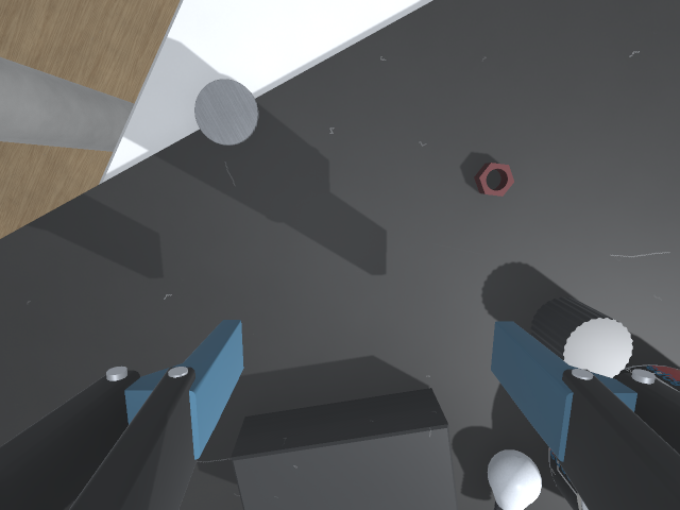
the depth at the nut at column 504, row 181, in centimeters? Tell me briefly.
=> Approximately 17.0 cm.
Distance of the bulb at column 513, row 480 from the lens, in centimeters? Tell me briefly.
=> Around 18.0 cm.
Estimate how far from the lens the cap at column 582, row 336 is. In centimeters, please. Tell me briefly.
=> Depth: 16.0 cm.
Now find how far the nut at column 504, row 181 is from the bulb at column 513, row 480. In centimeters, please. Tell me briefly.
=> Roughly 13.1 cm.
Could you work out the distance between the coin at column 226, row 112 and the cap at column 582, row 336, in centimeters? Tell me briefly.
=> roughly 16.7 cm
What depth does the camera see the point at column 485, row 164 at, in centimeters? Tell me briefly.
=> The depth is 17.1 cm.
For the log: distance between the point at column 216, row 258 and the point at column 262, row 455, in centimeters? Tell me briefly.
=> approx 8.4 cm
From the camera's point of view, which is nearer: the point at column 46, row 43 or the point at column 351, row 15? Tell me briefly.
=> The point at column 351, row 15 is closest.
